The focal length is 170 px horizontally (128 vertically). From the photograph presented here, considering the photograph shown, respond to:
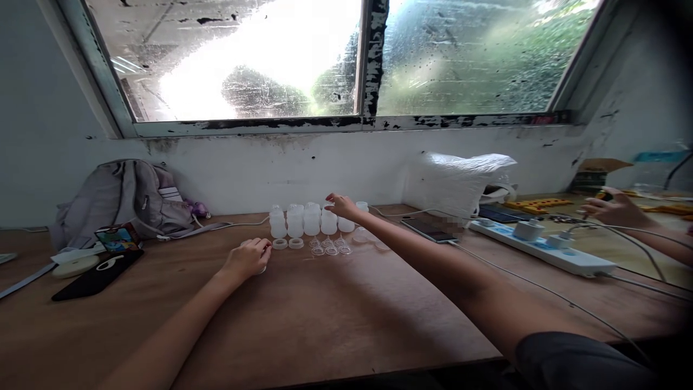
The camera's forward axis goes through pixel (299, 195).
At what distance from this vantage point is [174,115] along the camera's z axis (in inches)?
122.01

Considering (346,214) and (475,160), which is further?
(475,160)

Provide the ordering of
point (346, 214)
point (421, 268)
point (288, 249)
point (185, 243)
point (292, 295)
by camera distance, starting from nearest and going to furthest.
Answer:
point (421, 268) → point (292, 295) → point (346, 214) → point (288, 249) → point (185, 243)

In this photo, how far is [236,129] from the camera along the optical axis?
65.6 cm

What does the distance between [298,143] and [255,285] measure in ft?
1.936

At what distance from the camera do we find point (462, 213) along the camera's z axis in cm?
54.4

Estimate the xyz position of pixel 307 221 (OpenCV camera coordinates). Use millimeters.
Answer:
(26, 107, 534)

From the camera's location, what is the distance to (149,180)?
0.587 m

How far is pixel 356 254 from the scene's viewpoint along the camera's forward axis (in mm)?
445

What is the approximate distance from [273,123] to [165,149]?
1.365ft

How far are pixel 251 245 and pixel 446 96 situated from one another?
1053mm

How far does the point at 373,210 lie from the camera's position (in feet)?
2.371

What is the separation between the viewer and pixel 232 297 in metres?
0.318

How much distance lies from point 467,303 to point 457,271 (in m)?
0.045

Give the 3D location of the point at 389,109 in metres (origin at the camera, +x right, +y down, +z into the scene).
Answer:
(0.373, -0.467, 0.708)

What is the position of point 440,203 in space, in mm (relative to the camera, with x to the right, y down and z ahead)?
(502, 37, 609)

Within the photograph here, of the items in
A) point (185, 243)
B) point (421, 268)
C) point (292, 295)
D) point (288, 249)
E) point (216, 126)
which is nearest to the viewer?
point (421, 268)

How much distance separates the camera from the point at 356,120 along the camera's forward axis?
674 millimetres

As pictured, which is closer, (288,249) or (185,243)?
(288,249)

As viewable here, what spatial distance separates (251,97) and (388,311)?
0.868 metres

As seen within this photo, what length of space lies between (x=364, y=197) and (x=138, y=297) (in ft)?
2.605

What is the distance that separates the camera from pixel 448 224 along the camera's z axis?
0.509 meters
